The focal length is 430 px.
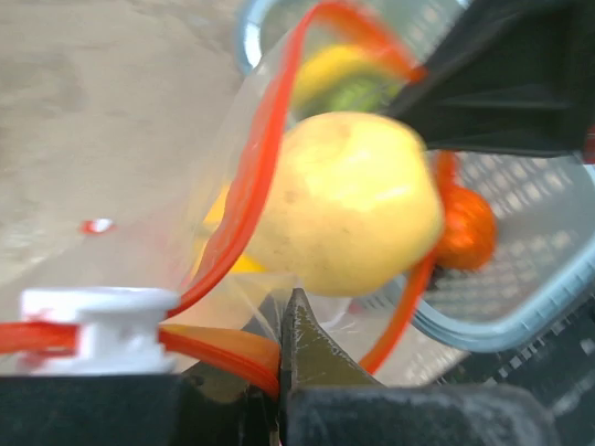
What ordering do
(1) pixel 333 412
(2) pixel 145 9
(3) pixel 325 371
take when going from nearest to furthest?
(1) pixel 333 412
(3) pixel 325 371
(2) pixel 145 9

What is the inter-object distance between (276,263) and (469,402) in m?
0.14

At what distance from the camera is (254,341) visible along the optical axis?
0.10 meters

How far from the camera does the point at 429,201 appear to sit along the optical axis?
159mm

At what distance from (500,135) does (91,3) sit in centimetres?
46.3

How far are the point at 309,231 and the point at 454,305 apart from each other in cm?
23.5

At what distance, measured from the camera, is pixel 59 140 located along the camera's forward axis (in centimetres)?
41.6

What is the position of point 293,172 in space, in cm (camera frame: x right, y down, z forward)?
(-0.2, -1.9, 15.9)

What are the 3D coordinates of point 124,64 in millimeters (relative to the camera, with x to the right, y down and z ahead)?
(-181, -165, 452)

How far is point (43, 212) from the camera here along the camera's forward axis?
0.39m

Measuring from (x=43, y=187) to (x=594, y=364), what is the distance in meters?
0.59

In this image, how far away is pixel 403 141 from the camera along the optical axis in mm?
162

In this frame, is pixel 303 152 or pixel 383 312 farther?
pixel 383 312

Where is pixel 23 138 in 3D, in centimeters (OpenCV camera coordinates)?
(-25.8, -8.0, 40.9)

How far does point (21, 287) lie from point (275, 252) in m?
0.31

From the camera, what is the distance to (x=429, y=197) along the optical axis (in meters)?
0.16

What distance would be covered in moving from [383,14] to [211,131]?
0.663 feet

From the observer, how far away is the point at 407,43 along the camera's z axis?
39.6 centimetres

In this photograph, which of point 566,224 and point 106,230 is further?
point 106,230

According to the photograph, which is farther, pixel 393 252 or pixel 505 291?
pixel 505 291

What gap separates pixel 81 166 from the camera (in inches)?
16.25

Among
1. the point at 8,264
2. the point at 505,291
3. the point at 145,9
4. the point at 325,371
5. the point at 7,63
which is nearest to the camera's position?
the point at 325,371

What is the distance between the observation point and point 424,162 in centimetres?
16.5
